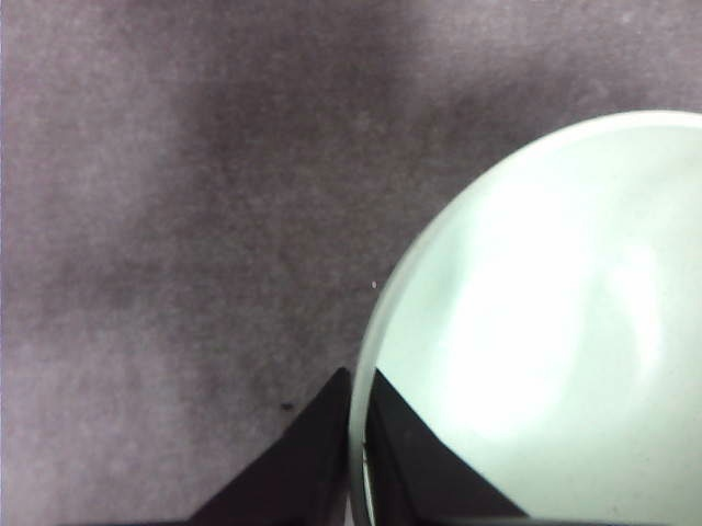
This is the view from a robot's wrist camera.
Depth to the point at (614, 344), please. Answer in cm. Estimated at 16.4 cm.
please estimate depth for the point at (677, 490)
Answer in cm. The point at (677, 490) sits about 14.8 cm away.
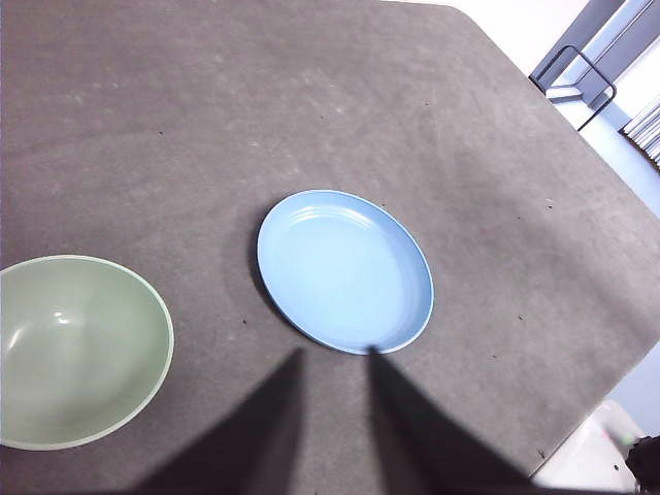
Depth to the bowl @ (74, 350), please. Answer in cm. Estimated at 36.4 cm.
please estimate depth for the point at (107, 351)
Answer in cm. The point at (107, 351) sits about 36.9 cm away.
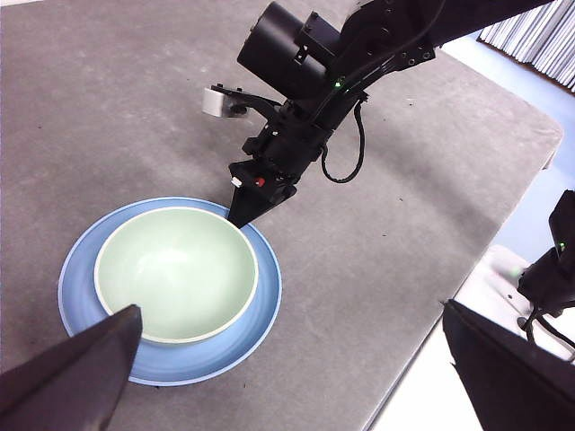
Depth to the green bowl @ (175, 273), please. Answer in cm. Estimated at 41.4 cm.
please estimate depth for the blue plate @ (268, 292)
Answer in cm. The blue plate @ (268, 292) sits about 41.1 cm away.
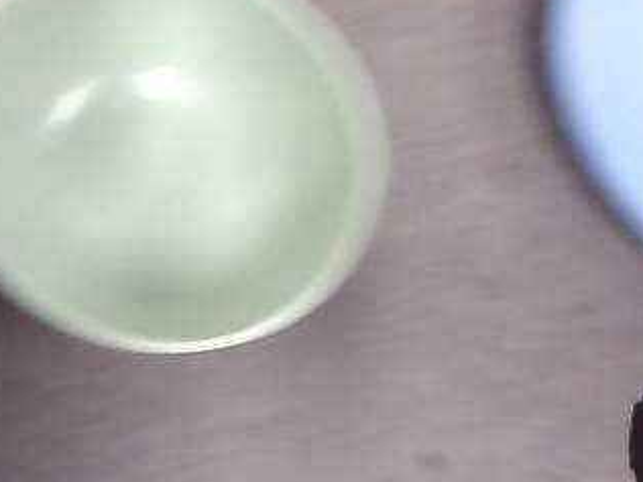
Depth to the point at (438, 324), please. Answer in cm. Estimated at 35.7 cm.
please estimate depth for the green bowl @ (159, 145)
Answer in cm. The green bowl @ (159, 145) sits about 34.8 cm away.
